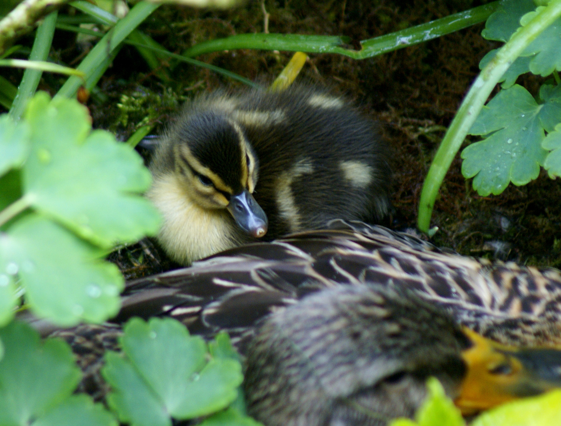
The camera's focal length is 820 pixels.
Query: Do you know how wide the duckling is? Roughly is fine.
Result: Approximately 0.06 m
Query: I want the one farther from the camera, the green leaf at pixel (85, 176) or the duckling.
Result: The duckling
